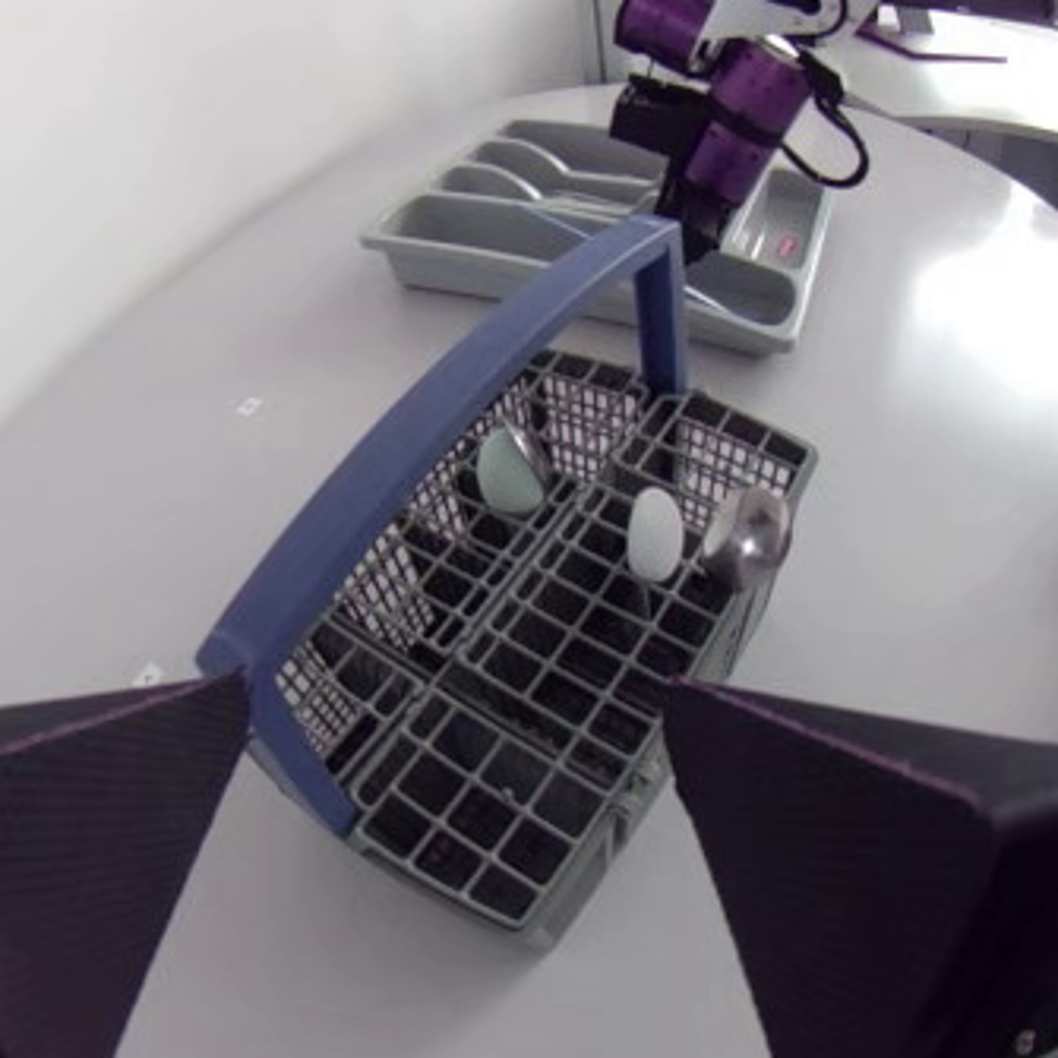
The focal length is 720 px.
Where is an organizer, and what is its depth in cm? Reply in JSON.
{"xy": [450, 639], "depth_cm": 24.5}
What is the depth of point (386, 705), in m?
0.234
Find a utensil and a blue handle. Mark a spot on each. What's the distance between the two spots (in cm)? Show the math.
Utensil: pixel (743, 547), depth ≈ 21.7 cm
Blue handle: pixel (288, 592), depth ≈ 15.0 cm
Difference across the image ≈ 12.6 cm
Depth difference = 21.7 − 15.0 = 6.7 cm
Straight-line distance = √(difference across the image² + depth difference²) = √(12.6² + 6.7²) = 14.3 cm
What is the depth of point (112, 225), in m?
0.637
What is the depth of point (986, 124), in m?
0.763
